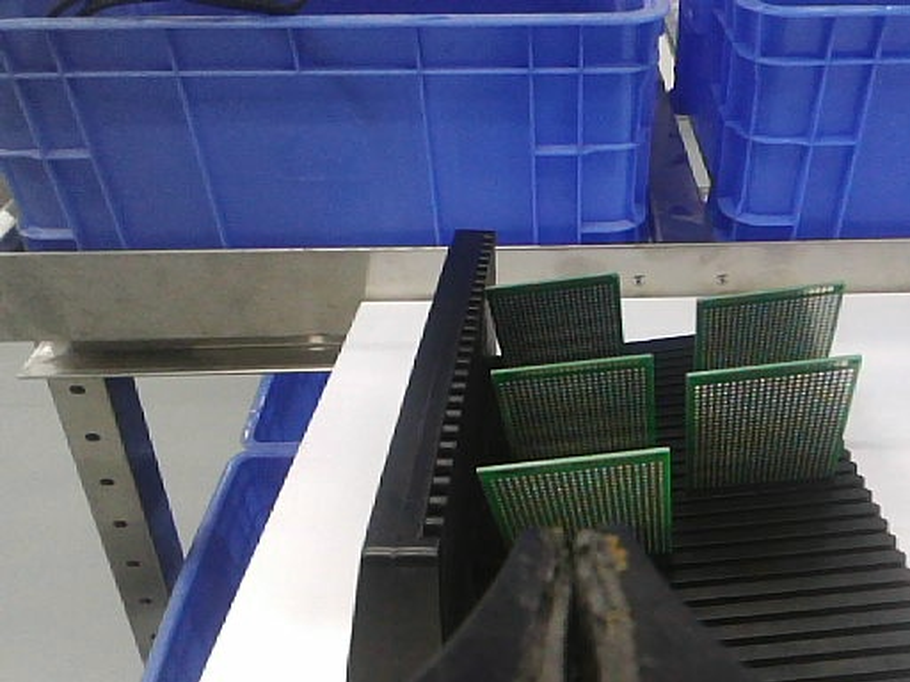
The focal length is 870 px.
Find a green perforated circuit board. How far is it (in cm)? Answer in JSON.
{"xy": [765, 425], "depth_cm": 32.9}
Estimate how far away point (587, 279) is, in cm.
38.6
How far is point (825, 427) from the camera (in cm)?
33.3
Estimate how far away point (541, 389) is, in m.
0.327
